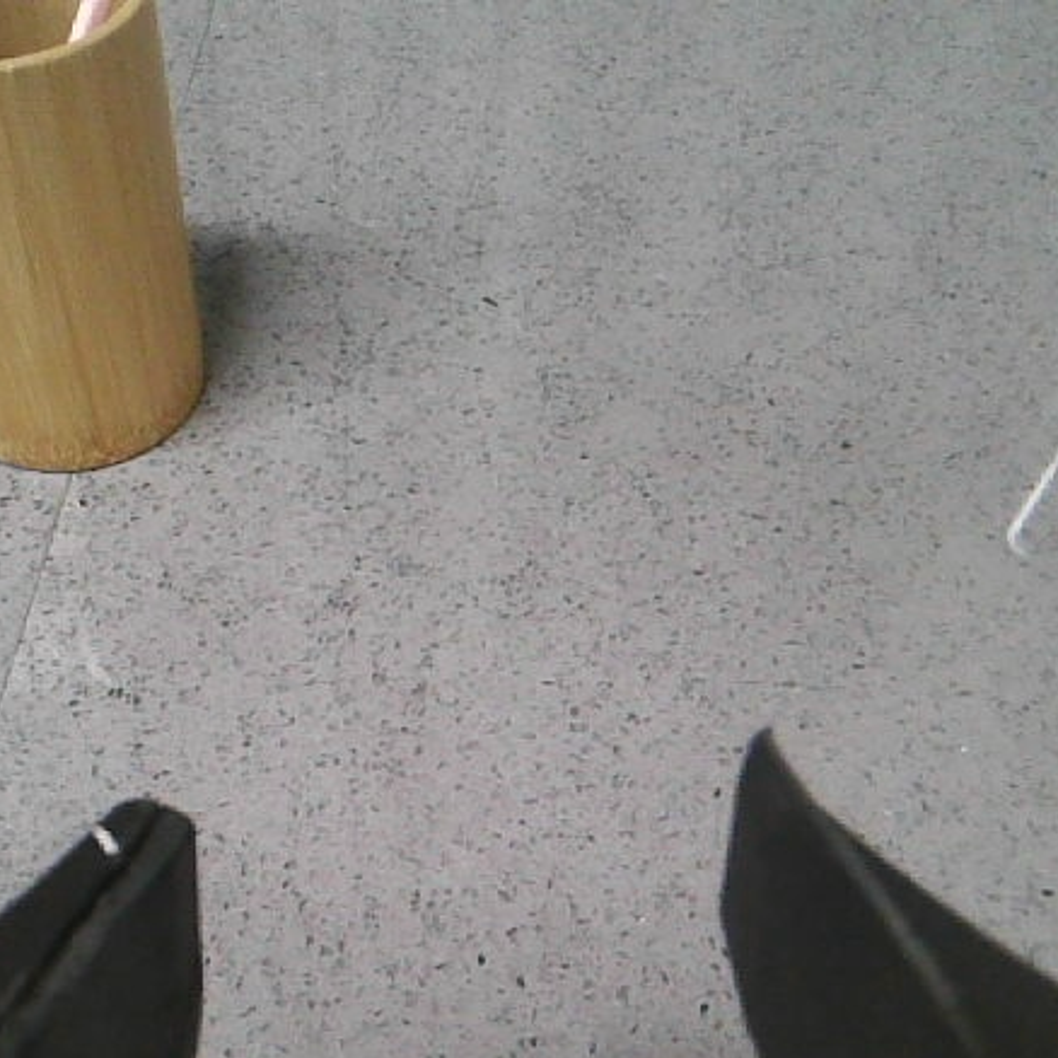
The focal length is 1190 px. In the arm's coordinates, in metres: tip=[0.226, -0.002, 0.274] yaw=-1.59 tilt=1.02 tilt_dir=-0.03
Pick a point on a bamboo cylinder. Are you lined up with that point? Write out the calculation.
Bamboo cylinder: pixel (8, 150)
Where the gripper would land if lowered vertically: below the picture
Gap right in the picture ≈ -0.098 m
Gap up in the picture ≈ 0.189 m
Picture right, in the arm's axes = (cos(yaw), sin(yaw)) = (cos(-1.59), sin(-1.59)) = (-0.019, -1.000)
Picture up, in the arm's axes = (-sin(yaw), cos(yaw)) = (1.000, -0.019)
Move = gap right · picture right + gap up · picture up = -0.098 · (-0.019, -1.000) + 0.189 · (1.000, -0.019) = (0.191, 0.094) m
Target = tip + move = (0.226, -0.002) + (0.191, 0.094) = (0.417, 0.092) m
Length of the move = √(0.191² + 0.094²) = 0.213 m
Lined up (within 0.02 m)? 0.213 ≥ 0.02, so no
